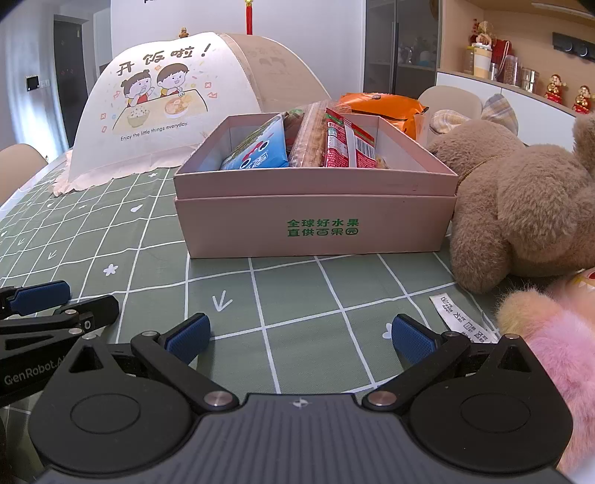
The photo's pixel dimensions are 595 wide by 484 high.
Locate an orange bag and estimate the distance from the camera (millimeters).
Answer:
[383, 106], 333 millimeters

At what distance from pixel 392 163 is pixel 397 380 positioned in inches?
10.54

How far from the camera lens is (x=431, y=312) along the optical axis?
0.514 feet

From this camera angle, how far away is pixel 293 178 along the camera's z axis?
164 millimetres

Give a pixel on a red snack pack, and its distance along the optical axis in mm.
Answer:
(342, 145), 229 mm

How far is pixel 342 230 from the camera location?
18.7cm

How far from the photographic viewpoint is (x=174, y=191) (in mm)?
288

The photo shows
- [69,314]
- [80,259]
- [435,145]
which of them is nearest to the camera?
[69,314]

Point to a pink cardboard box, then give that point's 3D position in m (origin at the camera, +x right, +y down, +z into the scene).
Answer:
[315,223], at (0.010, -0.018, 0.183)

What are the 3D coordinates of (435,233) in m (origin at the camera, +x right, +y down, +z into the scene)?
(0.103, -0.013, 0.195)

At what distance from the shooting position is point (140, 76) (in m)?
0.34

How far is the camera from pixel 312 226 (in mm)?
184

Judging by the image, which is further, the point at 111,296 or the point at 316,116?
the point at 316,116

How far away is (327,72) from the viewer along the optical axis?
5.526 feet

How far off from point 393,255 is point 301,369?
11.3cm

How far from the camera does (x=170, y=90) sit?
13.82 inches

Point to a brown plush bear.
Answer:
(521,201)

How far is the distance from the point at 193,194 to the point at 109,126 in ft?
1.12

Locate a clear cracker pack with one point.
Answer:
(312, 137)

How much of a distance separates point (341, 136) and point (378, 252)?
0.11m

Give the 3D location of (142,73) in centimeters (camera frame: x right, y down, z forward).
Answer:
(-26.6, -29.9, 33.9)

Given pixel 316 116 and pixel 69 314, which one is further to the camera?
pixel 316 116

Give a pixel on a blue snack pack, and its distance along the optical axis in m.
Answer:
[260,150], 0.221 m
